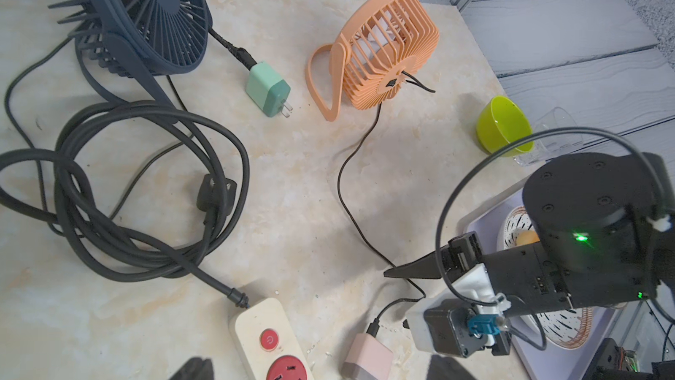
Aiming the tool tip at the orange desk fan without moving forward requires 82 millimeters right and 89 millimeters up.
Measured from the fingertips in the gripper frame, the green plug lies 49 millimeters left, 49 millimeters up and 278 millimeters forward.
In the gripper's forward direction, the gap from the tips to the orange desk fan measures 300 millimeters.
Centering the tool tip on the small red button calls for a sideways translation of 38 millimeters left.
